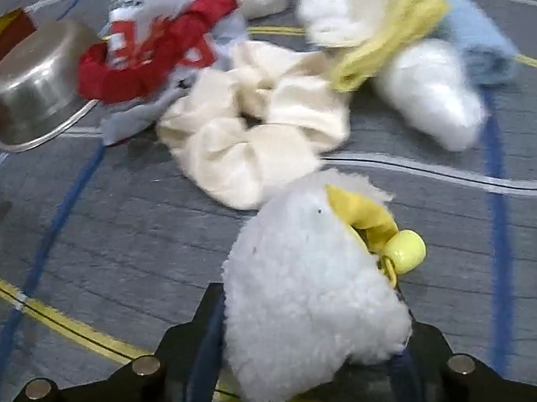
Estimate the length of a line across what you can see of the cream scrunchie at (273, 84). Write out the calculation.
Physical size ≈ 8.3 cm
Edges: (187, 174), (329, 66)
Size in pixels = √((329 − 187)² + (174 − 66)²) = 178 px
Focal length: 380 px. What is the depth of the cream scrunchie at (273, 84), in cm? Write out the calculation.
Distance = focal length × physical size ÷ size in pixels = 380 × 8.3 ÷ 178 = 17.7 cm
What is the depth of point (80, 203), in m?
0.174
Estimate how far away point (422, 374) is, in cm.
7.0
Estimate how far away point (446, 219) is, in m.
0.152
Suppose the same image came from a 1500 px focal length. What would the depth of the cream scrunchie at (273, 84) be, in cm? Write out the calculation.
Distance = focal length × physical size ÷ size in pixels = 1500 × 8.3 ÷ 178 = 69.9 cm
